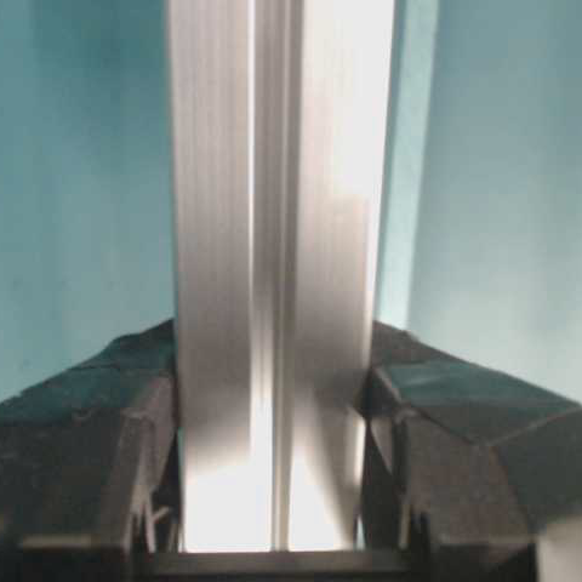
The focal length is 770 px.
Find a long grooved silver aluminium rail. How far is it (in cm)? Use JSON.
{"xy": [279, 84], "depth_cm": 10.7}
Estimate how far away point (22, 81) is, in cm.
30.6
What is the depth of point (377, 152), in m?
0.108
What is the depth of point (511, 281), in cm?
32.7
